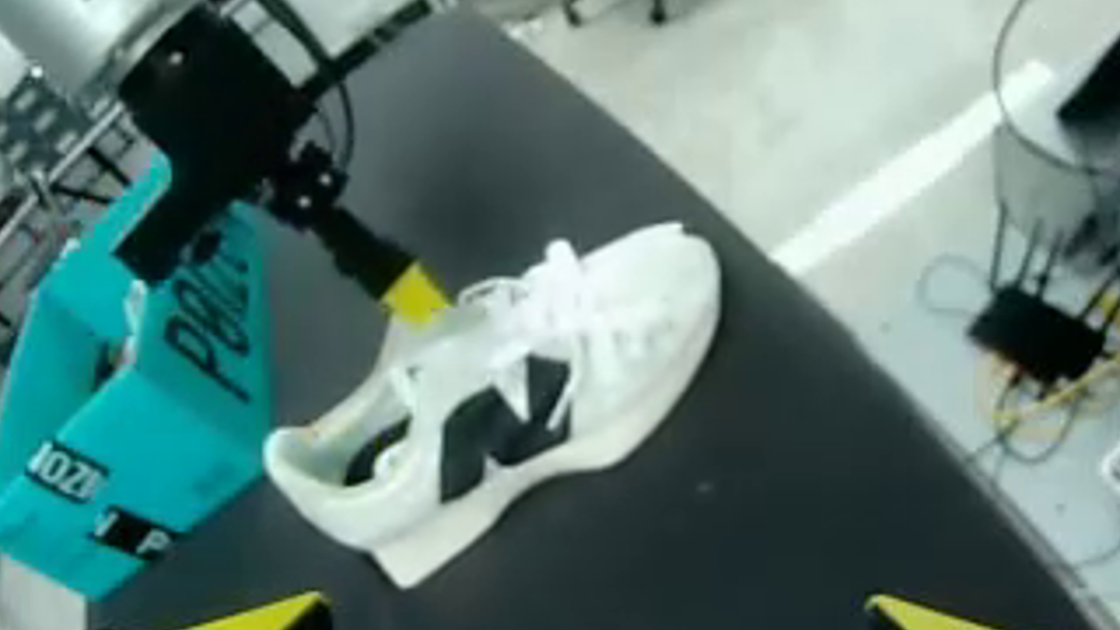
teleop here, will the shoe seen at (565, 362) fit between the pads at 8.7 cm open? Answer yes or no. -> No.
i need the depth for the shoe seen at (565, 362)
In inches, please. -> 15.6 in.
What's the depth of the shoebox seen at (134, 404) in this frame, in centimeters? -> 47.3 cm.
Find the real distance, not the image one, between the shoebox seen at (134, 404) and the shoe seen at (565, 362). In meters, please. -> 0.340 m.
